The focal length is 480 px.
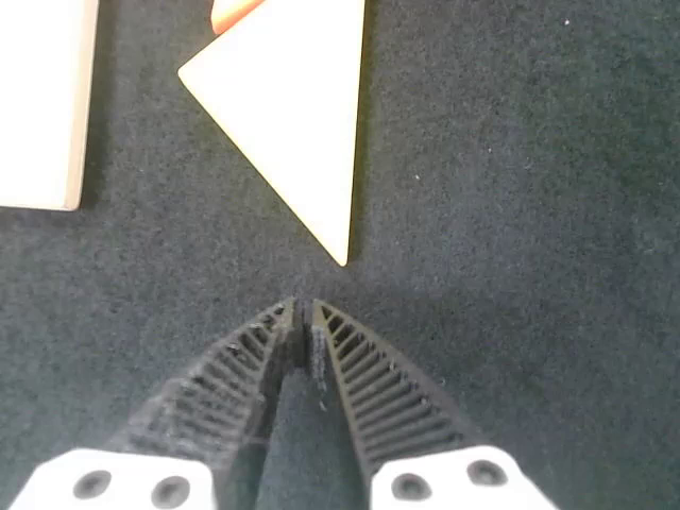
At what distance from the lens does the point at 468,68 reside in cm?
14.3

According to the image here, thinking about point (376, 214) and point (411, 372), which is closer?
point (411, 372)

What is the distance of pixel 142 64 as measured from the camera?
14.0 cm

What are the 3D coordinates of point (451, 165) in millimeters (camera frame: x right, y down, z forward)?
(34, -24, 142)

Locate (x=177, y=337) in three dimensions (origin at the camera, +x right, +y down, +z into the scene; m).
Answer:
(-0.044, 0.025, 0.137)

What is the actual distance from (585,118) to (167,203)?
0.411 feet

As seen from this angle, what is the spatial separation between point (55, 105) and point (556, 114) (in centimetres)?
14.4

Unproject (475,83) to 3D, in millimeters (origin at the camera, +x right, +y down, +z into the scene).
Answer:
(42, -49, 143)

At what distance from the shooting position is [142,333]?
137mm

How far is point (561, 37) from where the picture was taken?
14.5 centimetres

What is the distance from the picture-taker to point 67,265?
137mm

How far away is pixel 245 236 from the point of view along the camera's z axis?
0.14m

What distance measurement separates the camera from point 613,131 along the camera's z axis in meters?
0.14

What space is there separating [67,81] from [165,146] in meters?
0.03

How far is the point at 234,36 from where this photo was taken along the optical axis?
0.456 ft

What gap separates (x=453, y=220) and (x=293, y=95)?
0.193 ft

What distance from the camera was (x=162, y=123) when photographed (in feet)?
0.46

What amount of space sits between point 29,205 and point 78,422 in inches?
2.43

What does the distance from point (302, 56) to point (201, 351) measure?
8.9 centimetres

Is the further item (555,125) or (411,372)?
(555,125)
